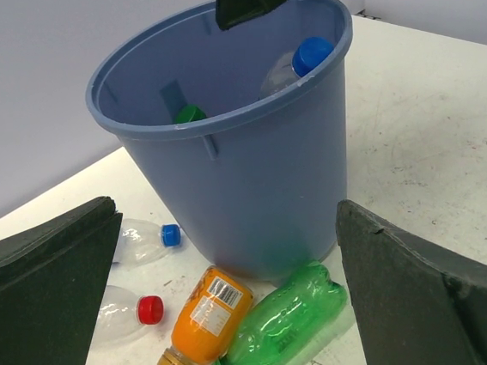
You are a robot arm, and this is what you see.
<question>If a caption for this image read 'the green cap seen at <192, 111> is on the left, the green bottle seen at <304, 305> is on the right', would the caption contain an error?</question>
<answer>no</answer>
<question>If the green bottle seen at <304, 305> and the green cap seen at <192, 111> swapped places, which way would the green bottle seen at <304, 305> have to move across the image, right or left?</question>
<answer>left</answer>
